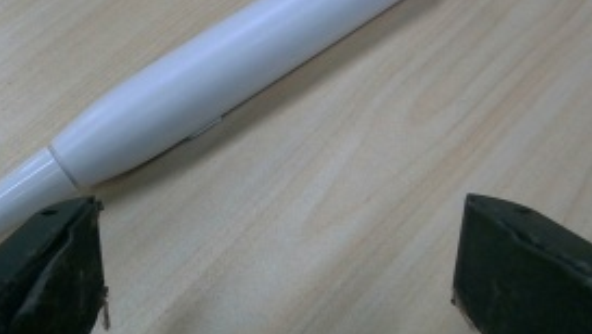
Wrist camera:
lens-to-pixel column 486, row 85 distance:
163 mm
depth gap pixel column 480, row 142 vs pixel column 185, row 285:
28 mm
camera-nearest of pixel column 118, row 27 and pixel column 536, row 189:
pixel column 536, row 189
